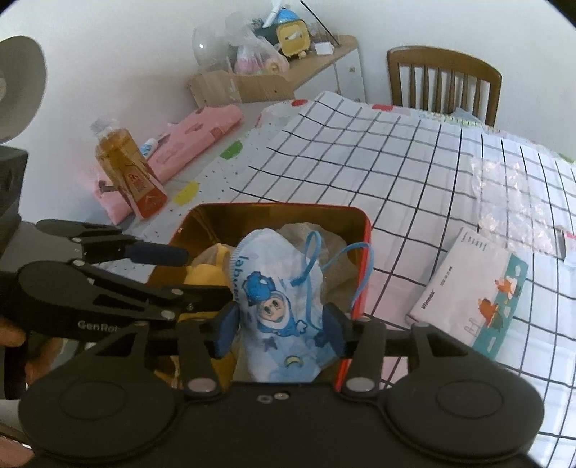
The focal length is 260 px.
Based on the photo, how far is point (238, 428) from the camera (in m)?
0.043

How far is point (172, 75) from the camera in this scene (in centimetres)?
63.2

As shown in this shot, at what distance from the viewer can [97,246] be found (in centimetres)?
16.3

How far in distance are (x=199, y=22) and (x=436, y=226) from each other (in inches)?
35.63

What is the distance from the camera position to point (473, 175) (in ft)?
0.929

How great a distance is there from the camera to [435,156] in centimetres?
32.2

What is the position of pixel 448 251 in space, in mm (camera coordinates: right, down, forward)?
(167, 5, 234)

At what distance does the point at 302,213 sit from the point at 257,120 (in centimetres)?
35.4

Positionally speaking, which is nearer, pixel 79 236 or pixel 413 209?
pixel 79 236

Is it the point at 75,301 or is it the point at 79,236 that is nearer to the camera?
the point at 75,301

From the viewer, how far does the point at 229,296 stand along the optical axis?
0.150m

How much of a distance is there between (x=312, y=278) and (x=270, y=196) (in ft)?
0.708

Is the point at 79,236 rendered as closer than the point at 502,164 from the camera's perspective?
Yes

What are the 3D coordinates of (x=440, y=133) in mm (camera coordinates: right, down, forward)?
(256, -183, 353)

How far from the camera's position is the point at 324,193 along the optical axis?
0.330 meters

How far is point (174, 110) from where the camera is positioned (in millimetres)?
688

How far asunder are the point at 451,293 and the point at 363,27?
1.100 m
